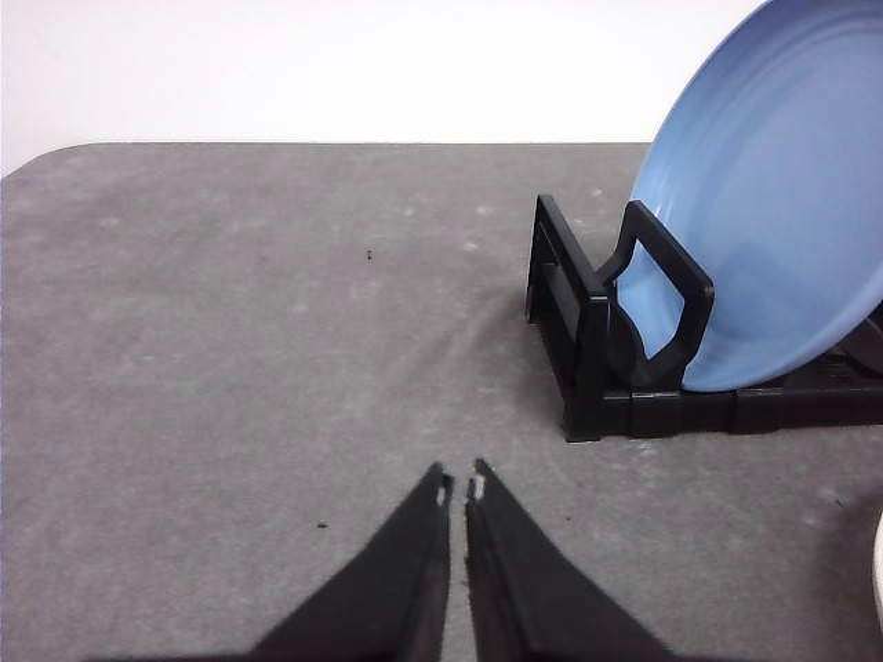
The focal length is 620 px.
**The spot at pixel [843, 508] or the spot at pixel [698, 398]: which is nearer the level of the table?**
The spot at pixel [843, 508]

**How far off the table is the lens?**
20.6 cm

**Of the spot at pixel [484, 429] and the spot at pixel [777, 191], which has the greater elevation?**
The spot at pixel [777, 191]

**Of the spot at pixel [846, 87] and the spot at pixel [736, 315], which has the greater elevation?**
The spot at pixel [846, 87]

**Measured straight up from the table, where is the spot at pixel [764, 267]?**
6.9 cm

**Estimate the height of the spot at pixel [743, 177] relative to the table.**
9.6 cm

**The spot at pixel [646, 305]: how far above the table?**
2.9 cm

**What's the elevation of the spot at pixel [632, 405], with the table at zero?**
1.8 cm

